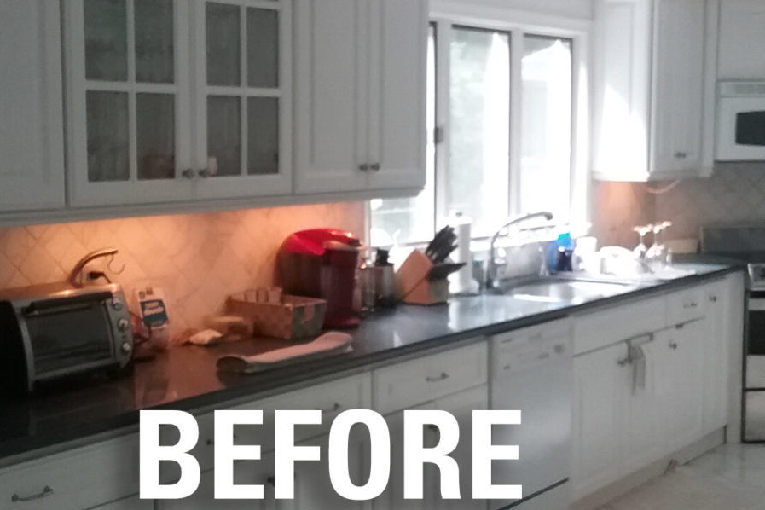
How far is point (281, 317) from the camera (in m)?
3.70
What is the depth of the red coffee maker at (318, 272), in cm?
393.6
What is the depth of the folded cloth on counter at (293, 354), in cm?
319.9
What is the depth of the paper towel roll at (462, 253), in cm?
475.8
